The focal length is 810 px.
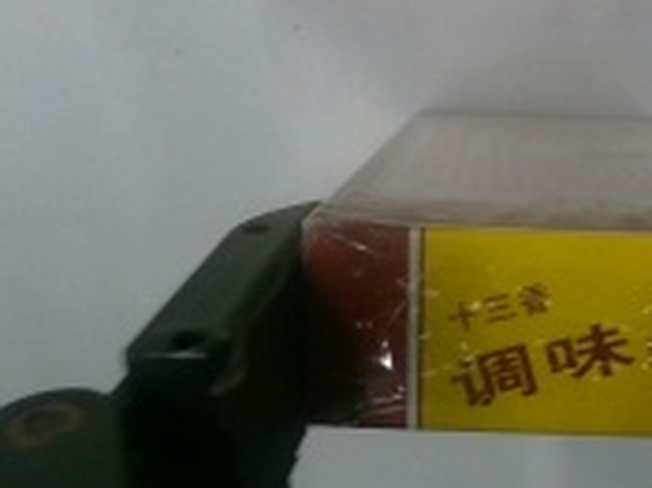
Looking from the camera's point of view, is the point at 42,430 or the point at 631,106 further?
the point at 631,106

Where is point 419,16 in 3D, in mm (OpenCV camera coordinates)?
(23, -55, 194)

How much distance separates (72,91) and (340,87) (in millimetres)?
67

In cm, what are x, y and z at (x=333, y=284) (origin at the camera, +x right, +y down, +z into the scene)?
(0.1, 0.4, 8.3)

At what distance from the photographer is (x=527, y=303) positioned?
0.077 metres

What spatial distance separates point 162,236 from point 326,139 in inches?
1.97

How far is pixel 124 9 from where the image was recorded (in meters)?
0.209

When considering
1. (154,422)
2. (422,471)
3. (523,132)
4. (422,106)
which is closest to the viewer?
(154,422)

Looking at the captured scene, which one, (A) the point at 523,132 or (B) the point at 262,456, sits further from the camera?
(A) the point at 523,132

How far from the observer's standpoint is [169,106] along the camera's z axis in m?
0.212

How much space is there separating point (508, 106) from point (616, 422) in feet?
0.420

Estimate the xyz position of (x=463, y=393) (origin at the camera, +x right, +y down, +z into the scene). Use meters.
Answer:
(0.014, 0.015, 0.080)

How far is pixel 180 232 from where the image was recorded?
0.219m

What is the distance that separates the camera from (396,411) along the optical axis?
8.3 centimetres

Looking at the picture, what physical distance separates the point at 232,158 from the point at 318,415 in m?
0.132

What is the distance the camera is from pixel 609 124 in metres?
0.177

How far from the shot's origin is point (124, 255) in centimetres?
22.4

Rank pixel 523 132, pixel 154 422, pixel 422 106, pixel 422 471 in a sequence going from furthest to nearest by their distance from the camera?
pixel 422 471, pixel 422 106, pixel 523 132, pixel 154 422

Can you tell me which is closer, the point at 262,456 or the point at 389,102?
the point at 262,456

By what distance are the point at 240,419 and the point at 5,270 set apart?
176 mm

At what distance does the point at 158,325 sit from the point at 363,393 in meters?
0.022

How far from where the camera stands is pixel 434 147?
15.4 cm

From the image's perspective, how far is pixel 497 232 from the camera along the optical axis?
7.6 cm
